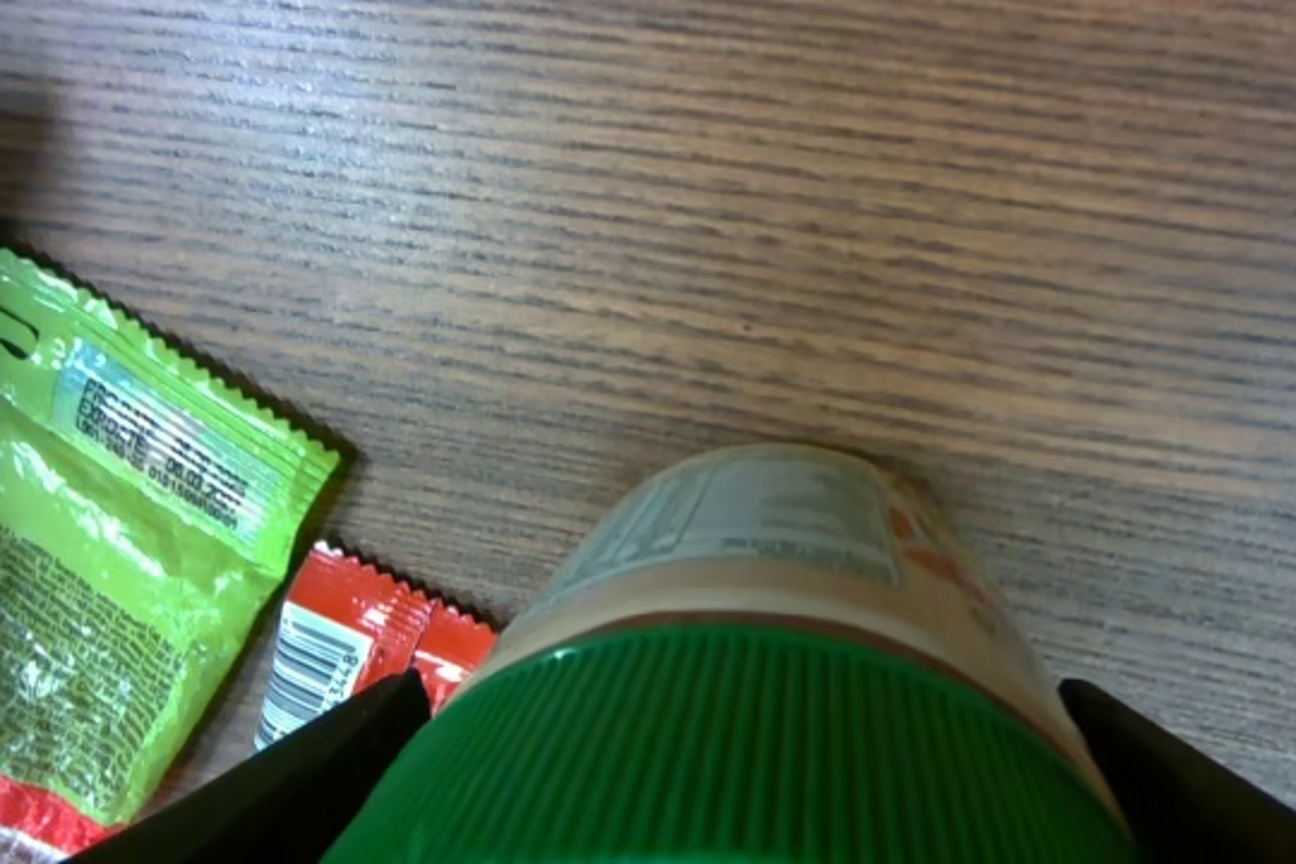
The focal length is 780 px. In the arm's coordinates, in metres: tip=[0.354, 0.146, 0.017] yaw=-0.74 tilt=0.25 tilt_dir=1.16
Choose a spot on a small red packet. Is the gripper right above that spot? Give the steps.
Small red packet: at (368, 627)
Spot straight below the gripper: (751, 614)
Gap right in the image ≈ -0.062 m
Gap up in the image ≈ -0.004 m
Image right, in the arm's axes = (cos(yaw), sin(yaw)) = (cos(-0.74), sin(-0.74)) = (0.738, -0.674)
Image up, in the arm's axes = (-sin(yaw), cos(yaw)) = (0.674, 0.738)
Move = gap right × image right + gap up × image up = -0.062 × (0.738, -0.674) + (-0.004) × (0.674, 0.738) = (-0.048, 0.039) m
New position = tip + move = (0.354, 0.146) + (-0.048, 0.039) = (0.306, 0.185) m
Length of the move = √((-0.048)² + 0.039²) = 0.062 m
Lined up (within 0.02 m)? 0.062 ≥ 0.02, so no
